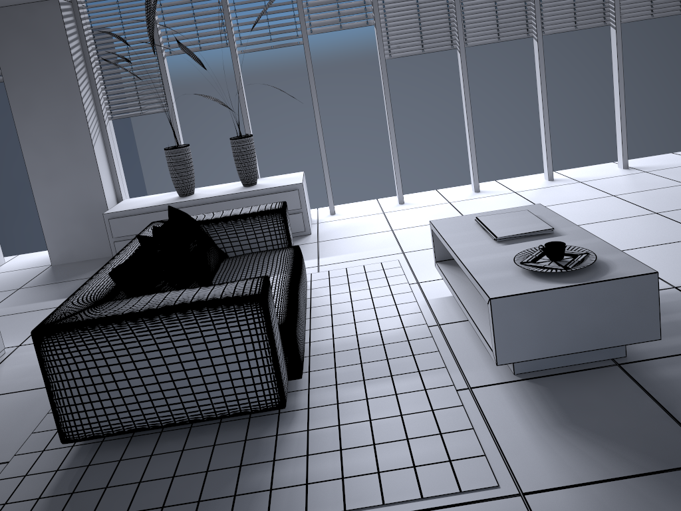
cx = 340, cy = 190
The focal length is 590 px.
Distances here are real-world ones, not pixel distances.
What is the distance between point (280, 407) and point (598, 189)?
148 inches

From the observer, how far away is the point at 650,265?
10.7ft

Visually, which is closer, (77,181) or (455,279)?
(455,279)

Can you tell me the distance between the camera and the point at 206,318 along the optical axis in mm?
2182

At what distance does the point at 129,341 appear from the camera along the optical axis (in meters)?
2.19

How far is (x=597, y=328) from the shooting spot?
2257 mm

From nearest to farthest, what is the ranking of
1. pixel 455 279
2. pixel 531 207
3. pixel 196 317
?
pixel 196 317 → pixel 455 279 → pixel 531 207

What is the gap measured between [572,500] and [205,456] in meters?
1.26

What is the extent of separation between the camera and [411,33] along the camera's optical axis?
5.36 metres

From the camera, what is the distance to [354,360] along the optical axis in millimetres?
2706

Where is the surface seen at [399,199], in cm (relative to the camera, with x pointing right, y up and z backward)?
(55, -9, -553)

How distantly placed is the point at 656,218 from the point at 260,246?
270 centimetres

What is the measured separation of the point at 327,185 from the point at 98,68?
2.32 metres

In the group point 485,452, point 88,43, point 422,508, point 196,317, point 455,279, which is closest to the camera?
point 422,508

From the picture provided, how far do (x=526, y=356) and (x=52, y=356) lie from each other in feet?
5.89

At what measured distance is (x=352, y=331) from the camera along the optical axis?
301 centimetres

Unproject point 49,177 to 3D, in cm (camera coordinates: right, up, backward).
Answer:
(-252, 11, -508)

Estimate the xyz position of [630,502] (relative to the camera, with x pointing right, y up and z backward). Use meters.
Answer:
(0.82, -0.89, -1.66)

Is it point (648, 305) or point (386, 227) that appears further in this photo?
point (386, 227)

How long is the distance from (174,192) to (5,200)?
27.6 ft

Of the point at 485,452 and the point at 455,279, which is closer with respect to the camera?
the point at 485,452

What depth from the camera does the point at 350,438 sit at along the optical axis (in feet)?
7.01

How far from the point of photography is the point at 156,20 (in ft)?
16.9
